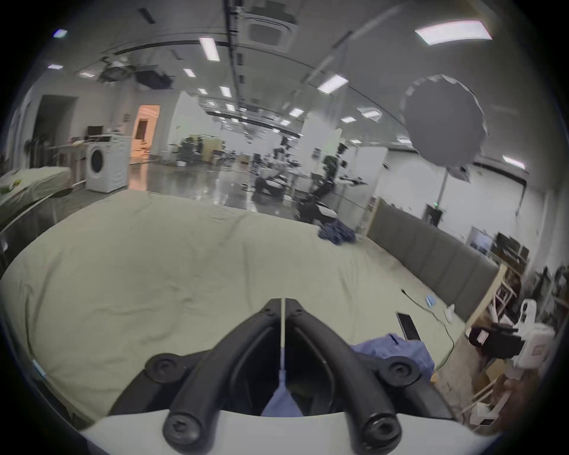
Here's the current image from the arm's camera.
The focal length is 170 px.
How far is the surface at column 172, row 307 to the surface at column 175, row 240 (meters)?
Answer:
That's roughly 0.31m.
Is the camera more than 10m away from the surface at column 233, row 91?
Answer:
no
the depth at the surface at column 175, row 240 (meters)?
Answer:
Its depth is about 0.54m.
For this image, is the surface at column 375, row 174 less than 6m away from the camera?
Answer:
yes
